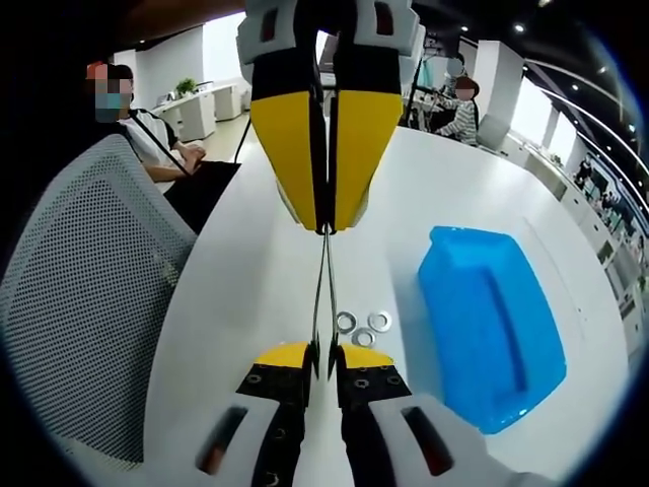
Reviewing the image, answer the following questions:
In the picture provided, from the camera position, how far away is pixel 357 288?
0.600ft

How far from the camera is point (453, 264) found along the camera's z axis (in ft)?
0.45

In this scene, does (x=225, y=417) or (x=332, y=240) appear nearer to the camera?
(x=225, y=417)

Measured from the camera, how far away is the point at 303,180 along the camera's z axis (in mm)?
65

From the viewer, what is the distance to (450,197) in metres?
0.31

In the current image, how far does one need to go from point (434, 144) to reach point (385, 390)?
64.4 cm

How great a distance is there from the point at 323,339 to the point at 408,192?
0.821 ft

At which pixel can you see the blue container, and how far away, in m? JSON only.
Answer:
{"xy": [491, 324], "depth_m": 0.156}

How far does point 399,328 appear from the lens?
0.16 m

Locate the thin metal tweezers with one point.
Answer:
(332,279)

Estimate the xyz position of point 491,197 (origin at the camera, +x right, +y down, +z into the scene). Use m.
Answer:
(0.344, -0.106, 0.340)

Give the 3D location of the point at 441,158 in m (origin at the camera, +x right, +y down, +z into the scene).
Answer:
(0.282, -0.218, 0.436)

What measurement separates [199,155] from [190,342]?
0.82 metres

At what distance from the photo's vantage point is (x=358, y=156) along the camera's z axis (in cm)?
6.0

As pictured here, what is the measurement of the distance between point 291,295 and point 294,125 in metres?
0.14

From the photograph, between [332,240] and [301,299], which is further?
[332,240]

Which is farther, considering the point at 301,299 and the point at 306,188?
the point at 301,299

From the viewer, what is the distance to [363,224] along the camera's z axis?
0.24 m

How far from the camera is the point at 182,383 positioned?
11.0cm
